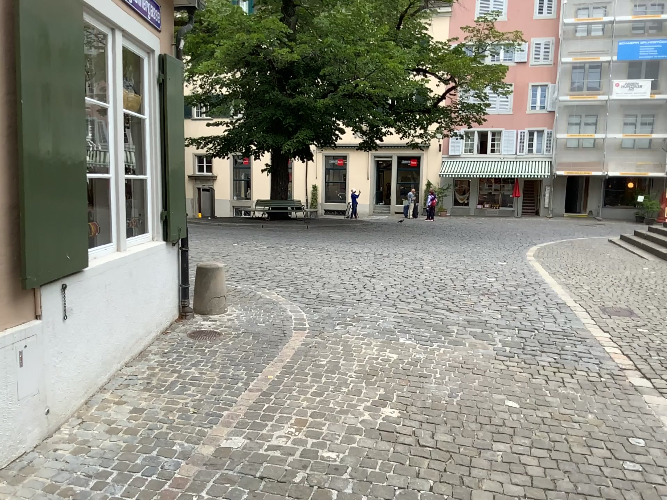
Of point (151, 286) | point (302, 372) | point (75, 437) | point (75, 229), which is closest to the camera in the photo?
point (75, 437)

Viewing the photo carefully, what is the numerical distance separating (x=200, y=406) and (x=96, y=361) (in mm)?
686

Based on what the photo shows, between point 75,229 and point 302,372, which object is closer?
point 75,229

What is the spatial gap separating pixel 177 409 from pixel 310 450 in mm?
890

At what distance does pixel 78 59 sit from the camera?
2889 mm

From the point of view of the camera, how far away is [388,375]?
416 centimetres

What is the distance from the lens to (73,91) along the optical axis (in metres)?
2.86

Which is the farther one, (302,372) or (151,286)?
(151,286)

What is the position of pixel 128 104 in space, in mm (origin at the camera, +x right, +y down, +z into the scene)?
(-1438, -1049, 3975)

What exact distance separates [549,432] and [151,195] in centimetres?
336

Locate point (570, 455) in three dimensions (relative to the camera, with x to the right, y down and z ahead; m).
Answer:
(1.33, 1.13, 3.03)

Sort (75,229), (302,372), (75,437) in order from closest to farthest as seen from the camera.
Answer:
(75,437) < (75,229) < (302,372)

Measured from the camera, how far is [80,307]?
3.16 meters

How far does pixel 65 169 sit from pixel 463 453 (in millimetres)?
2575

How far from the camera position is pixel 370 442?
3.05m

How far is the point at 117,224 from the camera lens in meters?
3.94

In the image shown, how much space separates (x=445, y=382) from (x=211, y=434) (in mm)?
1825

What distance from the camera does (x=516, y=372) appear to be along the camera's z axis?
14.4 feet

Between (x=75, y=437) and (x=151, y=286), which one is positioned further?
(x=151, y=286)

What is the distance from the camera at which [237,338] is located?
4734mm

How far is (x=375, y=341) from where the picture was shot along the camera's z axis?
495cm

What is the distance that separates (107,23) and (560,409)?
12.7 ft

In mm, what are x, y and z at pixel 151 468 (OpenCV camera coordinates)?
(-845, 1044, 2645)
